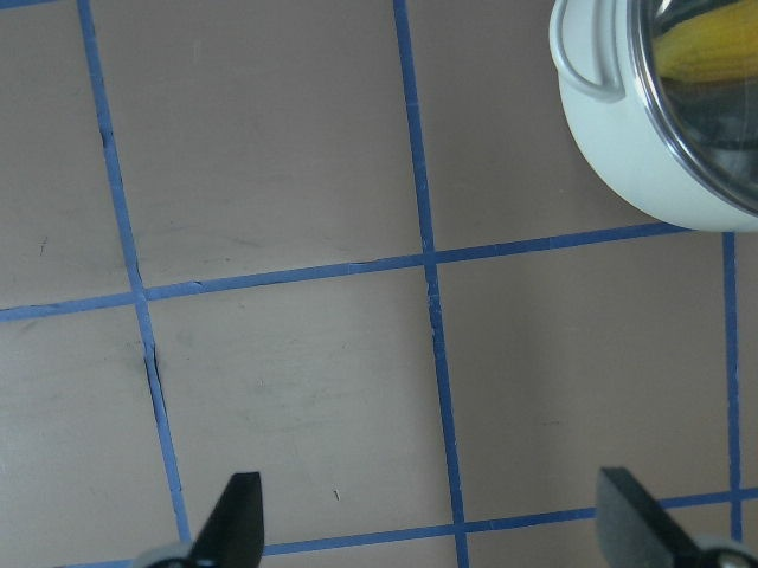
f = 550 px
> The corn, relative to the gripper: left side or right side?
1) left
2) right
2
> Looking at the image, how far left or right of the fingertips is the pot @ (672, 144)?
1) left: 0.145 meters
2) right: 0.145 meters
2
> how far do the fingers have to go forward to get to the pot
1) 0.149 meters
2) 0.526 meters
3) 0.280 meters
1
> Looking down the gripper's axis, how far ahead of the tips is the corn?
1) 0.208 meters
2) 0.117 meters
3) 0.037 meters
4) 0.066 meters
1
> I'm the arm. In my wrist camera, how far is the corn above or below where I'm pointing?
1) down: 0.190 meters
2) up: 0.190 meters
2
> Looking at this wrist-camera photo, should the end effector go up or down to be pointed right at the pot?
1) down
2) up
2
